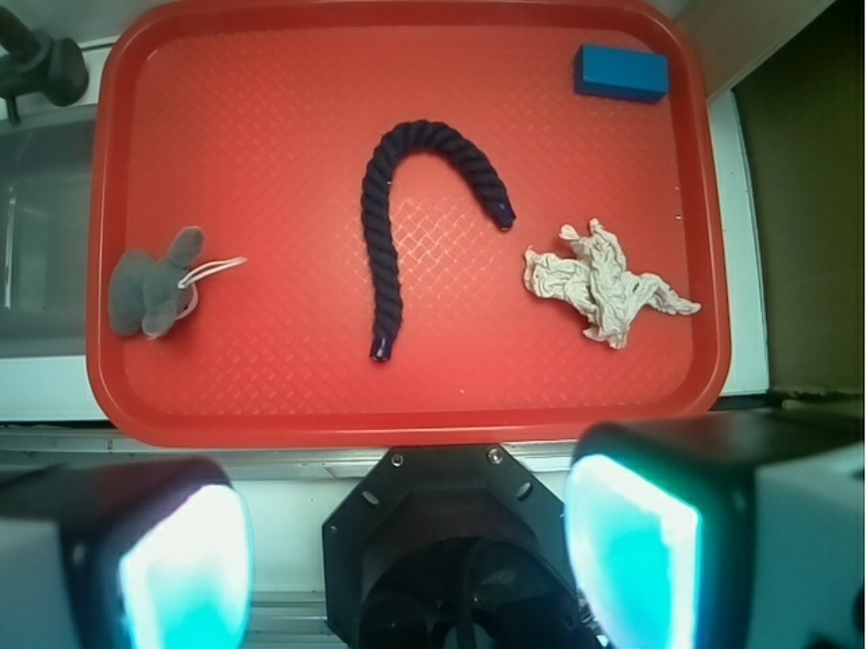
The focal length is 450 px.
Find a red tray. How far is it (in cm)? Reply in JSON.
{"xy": [406, 404], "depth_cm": 28.6}
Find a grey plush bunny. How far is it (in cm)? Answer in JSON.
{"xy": [156, 284], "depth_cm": 25.6}
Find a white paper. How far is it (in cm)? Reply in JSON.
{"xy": [606, 281], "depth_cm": 27.7}
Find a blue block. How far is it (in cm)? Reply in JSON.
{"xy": [623, 72], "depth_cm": 29.6}
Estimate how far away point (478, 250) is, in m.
0.29
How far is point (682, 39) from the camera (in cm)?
29.4
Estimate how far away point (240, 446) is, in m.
0.27
